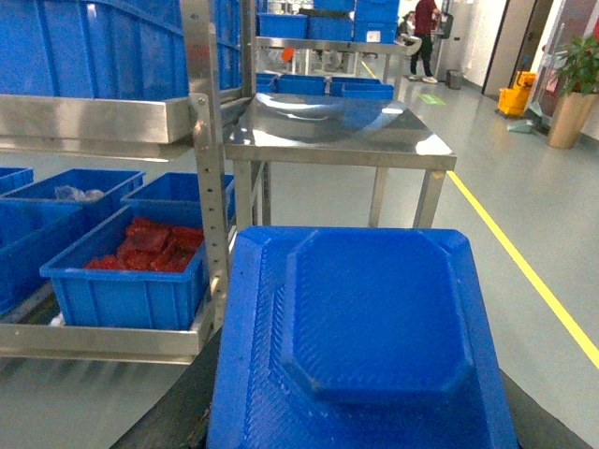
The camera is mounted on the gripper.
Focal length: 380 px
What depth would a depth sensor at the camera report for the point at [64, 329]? Around 92.0 centimetres
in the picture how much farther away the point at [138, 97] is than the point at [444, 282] Around 66.2 centimetres
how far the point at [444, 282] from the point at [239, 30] Around 147.3 centimetres
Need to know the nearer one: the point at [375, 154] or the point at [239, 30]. The point at [375, 154]
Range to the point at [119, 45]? Around 64.2 centimetres
